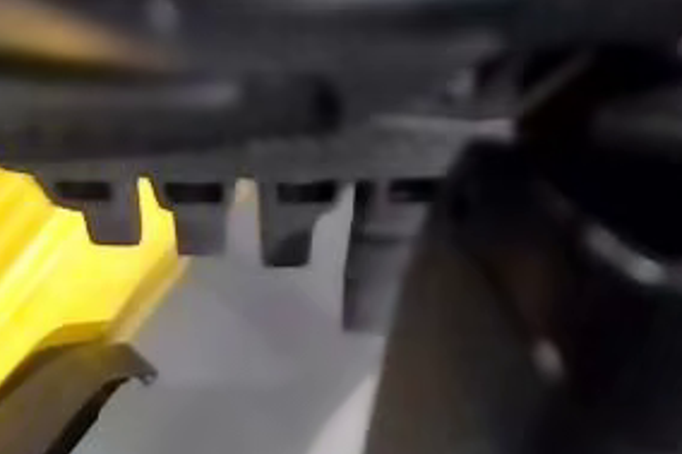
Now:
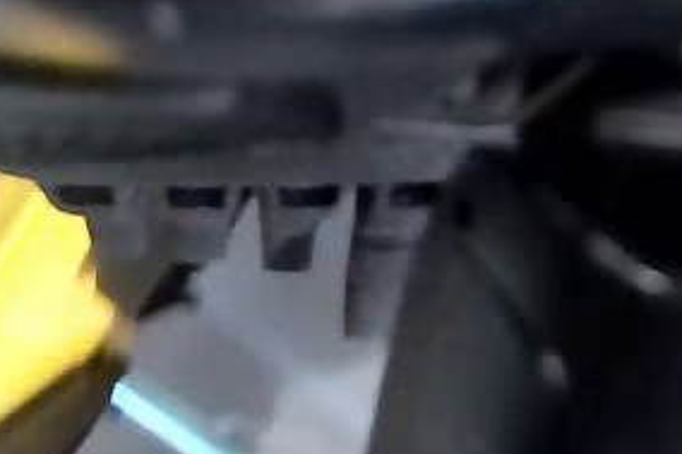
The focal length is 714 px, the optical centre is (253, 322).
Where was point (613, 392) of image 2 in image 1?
on the gripper
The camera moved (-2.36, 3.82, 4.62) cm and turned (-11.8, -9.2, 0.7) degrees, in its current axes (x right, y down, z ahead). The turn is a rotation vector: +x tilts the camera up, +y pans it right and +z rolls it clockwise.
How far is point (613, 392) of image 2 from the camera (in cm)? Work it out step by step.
Same point in image 1: it moves with the camera, so can't triangulate
Depth ≈ 4.2 cm
